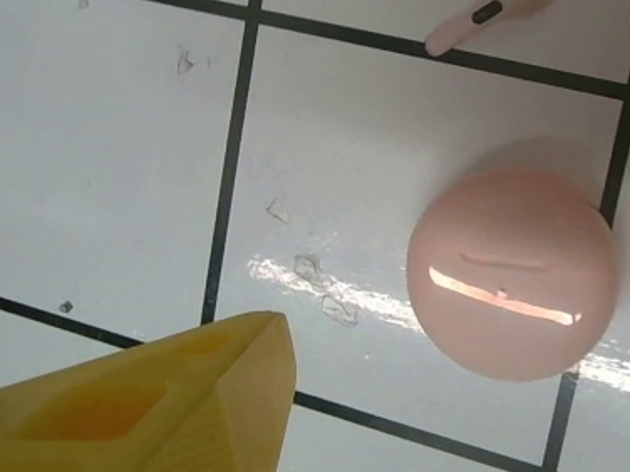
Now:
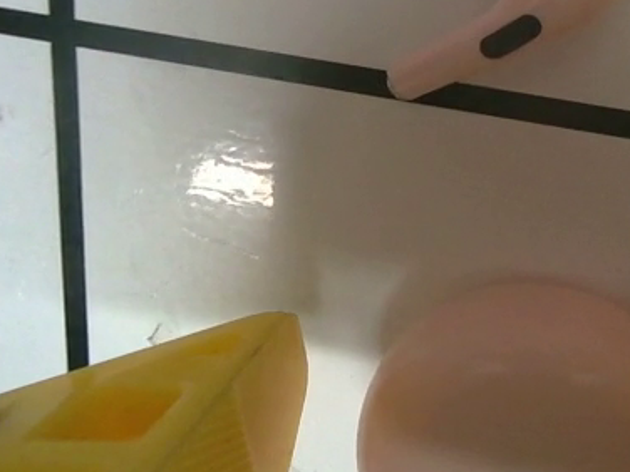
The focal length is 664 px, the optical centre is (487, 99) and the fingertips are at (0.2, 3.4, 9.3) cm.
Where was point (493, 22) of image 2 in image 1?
[478, 4]
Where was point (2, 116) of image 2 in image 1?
[210, 63]
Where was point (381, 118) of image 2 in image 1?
[421, 69]
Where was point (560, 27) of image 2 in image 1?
[515, 10]
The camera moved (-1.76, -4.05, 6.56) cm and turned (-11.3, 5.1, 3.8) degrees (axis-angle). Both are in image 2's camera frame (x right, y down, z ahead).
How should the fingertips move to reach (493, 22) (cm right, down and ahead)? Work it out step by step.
Match in image 1: (478, 4)
Lens distortion: small
With the camera's turn undone = (478, 4) rotated by (11.3, -5.1, -3.8) degrees = (405, -133)
Disparity in y = -133 - 22 = -155 px
Pixels from centre = -133 - 99 = -232 px
Depth = (focal length * move down - pixels from centre * move ahead) / disparity = (664 * (-4.05) - (-232) * 6.56) / (-155) = (-2689.2 - (-1521.92)) / (-155) = -1167.28 / (-155) = 7.5 cm
Right of the camera = (x - centre x) * depth / focal length = (493 - 487) * 7.5 / 664 = 0.1 cm
Down from the camera = (y - centre y) * depth / focal length = (22 - 99) * 7.5 / 664 = -0.9 cm
From the fingertips = (right, down, depth) - fingertips = (0.1, -0.9, 7.5) - (0.2, 3.4, 9.3) = (-0.1, -4.3, -1.8) cm
Is that point where the fingertips would close? no
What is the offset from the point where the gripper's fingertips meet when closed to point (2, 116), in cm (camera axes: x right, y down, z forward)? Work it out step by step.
Match in image 1: (210, 63)
Lens distortion: small
With the camera's turn undone = (210, 63) rotated by (11.3, -5.1, -3.8) degrees = (122, -54)
Disparity in y = -54 - 116 = -170 px
Pixels from centre = -54 - 99 = -153 px
Depth = (focal length * move down - pixels from centre * move ahead) / disparity = (664 * (-4.05) - (-153) * 6.56) / (-170) = (-2689.2 - (-1003.68)) / (-170) = -1685.52 / (-170) = 9.9 cm
Right of the camera = (x - centre x) * depth / focal length = (2 - 487) * 9.9 / 664 = -7.2 cm
Down from the camera = (y - centre y) * depth / focal length = (116 - 99) * 9.9 / 664 = 0.3 cm
From the fingertips = (right, down, depth) - fingertips = (-7.2, 0.3, 9.9) - (0.2, 3.4, 9.3) = (-7.4, -3.1, 0.6) cm
Is that point where the fingertips would close? no
